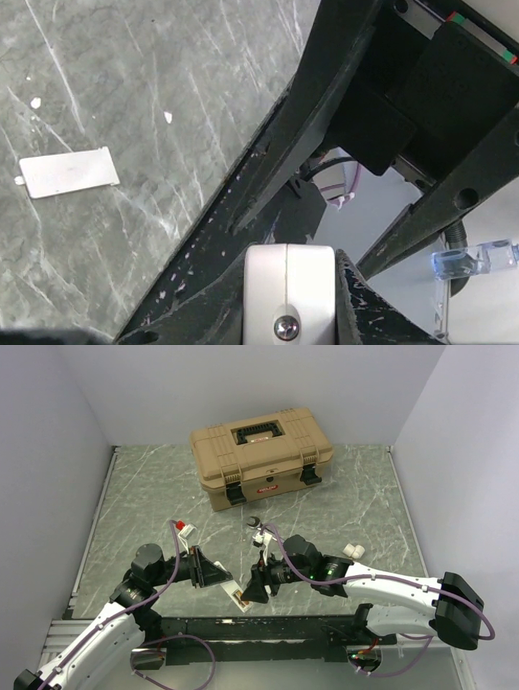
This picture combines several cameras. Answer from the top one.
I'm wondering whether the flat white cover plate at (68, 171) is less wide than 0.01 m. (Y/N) N.
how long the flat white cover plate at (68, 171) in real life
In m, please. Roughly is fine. 0.06 m.
